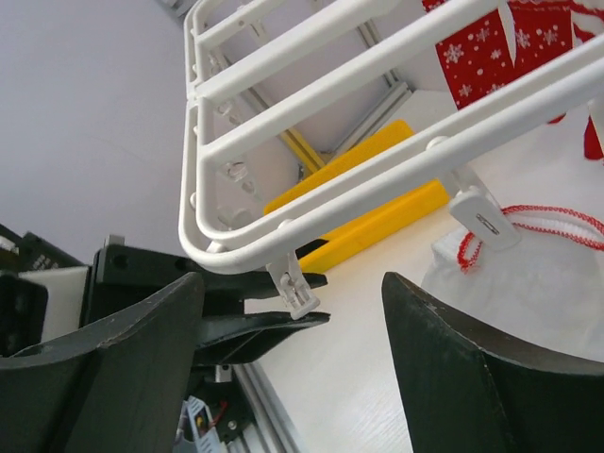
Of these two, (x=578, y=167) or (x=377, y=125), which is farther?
(x=377, y=125)

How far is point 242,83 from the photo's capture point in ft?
0.914

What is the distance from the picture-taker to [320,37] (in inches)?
10.37

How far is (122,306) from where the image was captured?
0.201m

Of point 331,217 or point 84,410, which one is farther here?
point 331,217

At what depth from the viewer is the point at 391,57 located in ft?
0.664

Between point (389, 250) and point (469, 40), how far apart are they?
0.342 m

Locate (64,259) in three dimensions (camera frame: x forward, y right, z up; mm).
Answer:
(264, -171, -21)

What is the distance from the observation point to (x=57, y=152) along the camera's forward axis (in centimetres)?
69.2

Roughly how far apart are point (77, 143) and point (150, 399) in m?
0.752

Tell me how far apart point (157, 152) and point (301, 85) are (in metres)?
0.362

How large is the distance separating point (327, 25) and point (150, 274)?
0.204 meters

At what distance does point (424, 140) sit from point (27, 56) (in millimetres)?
747

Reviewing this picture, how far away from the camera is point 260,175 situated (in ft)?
2.950

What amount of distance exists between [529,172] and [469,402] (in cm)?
61.9

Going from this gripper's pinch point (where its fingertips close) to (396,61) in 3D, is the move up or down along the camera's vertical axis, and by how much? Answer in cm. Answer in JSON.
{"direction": "up", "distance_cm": 11.4}

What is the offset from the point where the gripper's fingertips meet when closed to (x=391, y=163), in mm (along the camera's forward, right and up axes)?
(8, 42, 48)

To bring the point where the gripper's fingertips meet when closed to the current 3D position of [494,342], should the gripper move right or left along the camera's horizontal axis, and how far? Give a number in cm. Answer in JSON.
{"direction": "right", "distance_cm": 4.6}

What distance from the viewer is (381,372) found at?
0.524 meters

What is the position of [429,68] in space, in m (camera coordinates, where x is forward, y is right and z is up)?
(0.845, 0.295, 0.371)

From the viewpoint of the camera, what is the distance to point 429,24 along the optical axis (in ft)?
0.645

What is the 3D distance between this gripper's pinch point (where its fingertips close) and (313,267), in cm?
55.5

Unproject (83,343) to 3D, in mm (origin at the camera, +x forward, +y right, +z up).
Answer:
(77, -46, -24)

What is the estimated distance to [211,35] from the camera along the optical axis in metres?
0.339

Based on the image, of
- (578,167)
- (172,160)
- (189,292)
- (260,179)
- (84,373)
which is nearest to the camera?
(84,373)

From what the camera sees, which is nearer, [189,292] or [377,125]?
[189,292]

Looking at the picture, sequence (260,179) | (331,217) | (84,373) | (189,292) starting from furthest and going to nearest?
(260,179), (331,217), (189,292), (84,373)
